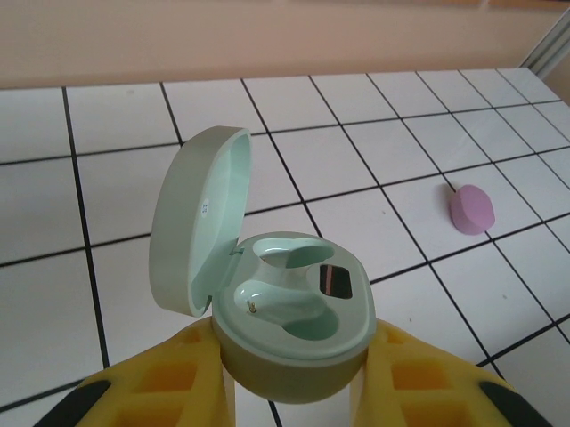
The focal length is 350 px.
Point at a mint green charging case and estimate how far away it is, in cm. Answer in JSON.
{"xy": [288, 294], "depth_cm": 8.7}
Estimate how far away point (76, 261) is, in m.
0.274
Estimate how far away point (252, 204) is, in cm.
34.5
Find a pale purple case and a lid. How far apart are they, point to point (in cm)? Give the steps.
Pale purple case: pixel (469, 204), depth: about 38.7 cm
Lid: pixel (202, 197), depth: about 7.7 cm
Offset across the image: about 22.4 cm
Depth offset = 38.7 - 7.7 = 31.0 cm
Distance = sqrt(offset across the image^2 + depth offset^2) = sqrt(22.4^2 + 31.0^2) = 38.2 cm
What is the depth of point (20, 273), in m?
0.259
